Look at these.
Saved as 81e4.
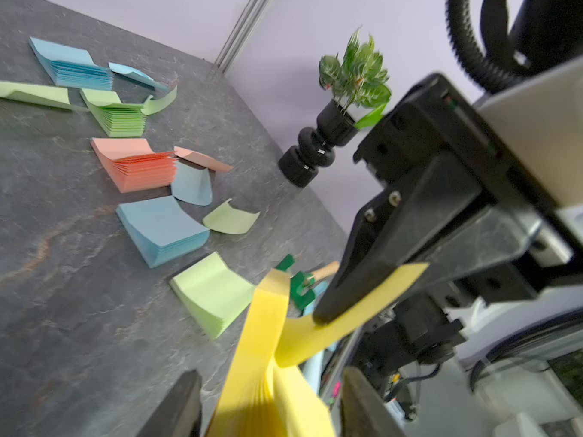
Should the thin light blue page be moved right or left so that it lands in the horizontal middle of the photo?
right
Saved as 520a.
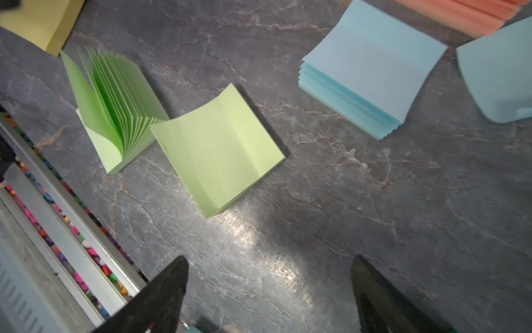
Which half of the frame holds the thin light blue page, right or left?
right
